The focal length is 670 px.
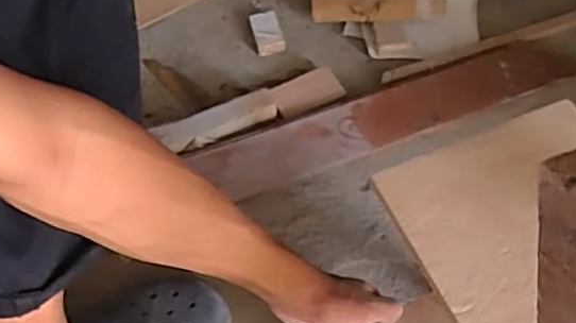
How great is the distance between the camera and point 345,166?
85.1 cm

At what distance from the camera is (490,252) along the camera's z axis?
41.0 cm

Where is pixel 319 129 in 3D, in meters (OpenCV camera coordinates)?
(0.040, -0.042, 0.865)

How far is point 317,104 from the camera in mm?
904

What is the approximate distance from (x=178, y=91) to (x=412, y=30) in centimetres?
35.0

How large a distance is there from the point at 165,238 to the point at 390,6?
639mm

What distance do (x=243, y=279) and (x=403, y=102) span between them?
451 mm

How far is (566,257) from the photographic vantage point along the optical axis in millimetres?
208

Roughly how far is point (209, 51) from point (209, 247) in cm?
57.2

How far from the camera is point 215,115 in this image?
0.871 meters

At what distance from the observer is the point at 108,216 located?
409 millimetres

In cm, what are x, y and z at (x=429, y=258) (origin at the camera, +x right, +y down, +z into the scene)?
(8.6, 6.0, 41.0)

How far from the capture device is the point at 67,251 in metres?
0.532

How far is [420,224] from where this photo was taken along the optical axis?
421mm

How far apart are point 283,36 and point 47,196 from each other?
643mm

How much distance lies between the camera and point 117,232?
16.47 inches

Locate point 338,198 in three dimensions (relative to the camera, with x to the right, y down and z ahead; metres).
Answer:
(0.063, 0.047, 0.841)
